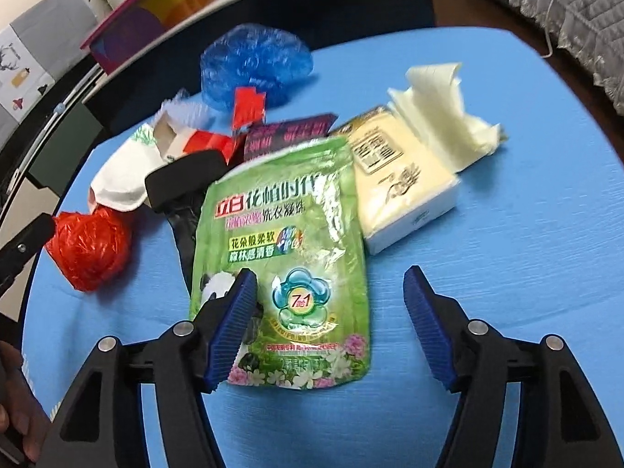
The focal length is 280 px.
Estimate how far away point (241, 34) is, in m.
0.21
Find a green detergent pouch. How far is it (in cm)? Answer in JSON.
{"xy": [283, 251], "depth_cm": 12.4}
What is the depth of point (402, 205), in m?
0.12
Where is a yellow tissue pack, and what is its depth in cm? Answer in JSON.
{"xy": [402, 183], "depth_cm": 12.6}
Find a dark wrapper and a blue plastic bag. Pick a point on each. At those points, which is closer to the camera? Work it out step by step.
Dark wrapper: pixel (283, 132), depth ≈ 16.1 cm
Blue plastic bag: pixel (256, 59), depth ≈ 22.0 cm
Compare the depths: 16.1 < 22.0
Closer to the camera: dark wrapper
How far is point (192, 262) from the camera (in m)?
0.15
